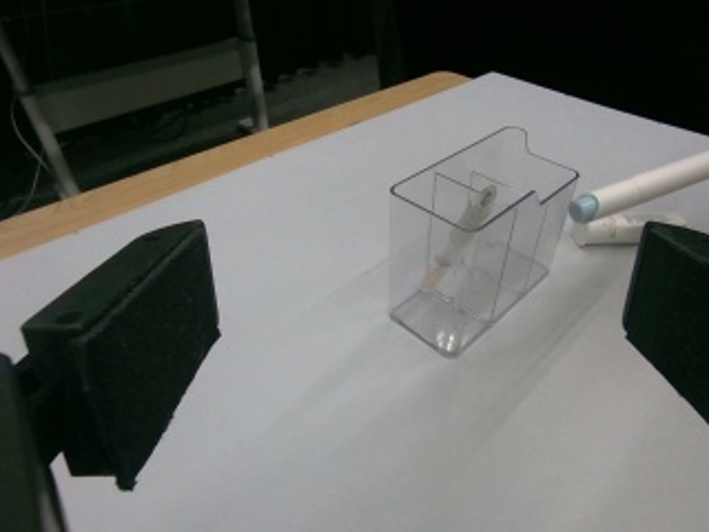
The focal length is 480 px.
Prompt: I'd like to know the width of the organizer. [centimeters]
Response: 15.0

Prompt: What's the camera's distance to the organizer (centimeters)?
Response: 26.4

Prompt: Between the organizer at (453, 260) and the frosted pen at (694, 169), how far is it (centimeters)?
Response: 11.9

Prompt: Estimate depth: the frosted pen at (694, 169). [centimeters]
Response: 20.9

